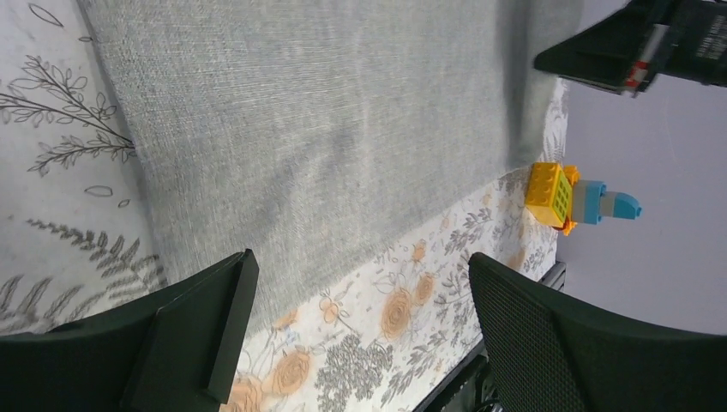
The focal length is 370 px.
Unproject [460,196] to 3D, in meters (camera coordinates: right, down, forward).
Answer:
(0.092, -0.013, 0.355)

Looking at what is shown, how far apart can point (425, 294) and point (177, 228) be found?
22.8 centimetres

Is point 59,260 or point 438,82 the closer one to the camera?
point 59,260

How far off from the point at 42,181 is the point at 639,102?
763 millimetres

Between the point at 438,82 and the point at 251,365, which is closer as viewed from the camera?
the point at 251,365

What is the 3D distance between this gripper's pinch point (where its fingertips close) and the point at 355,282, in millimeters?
111

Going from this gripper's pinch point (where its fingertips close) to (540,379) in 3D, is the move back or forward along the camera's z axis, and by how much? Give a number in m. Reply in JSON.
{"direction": "back", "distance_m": 0.062}

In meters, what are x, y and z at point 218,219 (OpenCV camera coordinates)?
(-0.069, 0.004, 0.173)

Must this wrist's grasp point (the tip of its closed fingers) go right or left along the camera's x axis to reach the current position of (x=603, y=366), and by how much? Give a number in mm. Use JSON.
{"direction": "right", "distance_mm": 44}

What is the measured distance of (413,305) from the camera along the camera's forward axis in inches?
12.49

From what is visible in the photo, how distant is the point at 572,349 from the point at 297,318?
0.17 meters

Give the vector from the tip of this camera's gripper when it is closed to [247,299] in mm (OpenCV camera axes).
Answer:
(-42, 15, -11)

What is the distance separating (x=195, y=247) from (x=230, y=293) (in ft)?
0.19

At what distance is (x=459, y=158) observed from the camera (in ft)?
1.13

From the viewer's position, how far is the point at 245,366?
0.641ft

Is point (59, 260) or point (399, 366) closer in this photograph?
point (59, 260)

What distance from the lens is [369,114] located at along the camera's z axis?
243 mm

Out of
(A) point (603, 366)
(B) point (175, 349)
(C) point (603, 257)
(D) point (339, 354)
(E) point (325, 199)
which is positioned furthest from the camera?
(C) point (603, 257)

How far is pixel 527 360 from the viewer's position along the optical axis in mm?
94

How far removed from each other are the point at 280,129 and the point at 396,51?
114mm

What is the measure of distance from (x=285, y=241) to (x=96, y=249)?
0.09 metres

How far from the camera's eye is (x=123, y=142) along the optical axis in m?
0.14

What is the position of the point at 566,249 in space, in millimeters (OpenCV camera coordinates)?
(405, 79, 737)

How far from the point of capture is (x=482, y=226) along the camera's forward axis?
406 millimetres

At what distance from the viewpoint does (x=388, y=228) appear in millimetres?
274

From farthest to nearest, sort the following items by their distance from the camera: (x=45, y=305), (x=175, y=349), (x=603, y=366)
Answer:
(x=45, y=305), (x=175, y=349), (x=603, y=366)

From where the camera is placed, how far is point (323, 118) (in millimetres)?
215
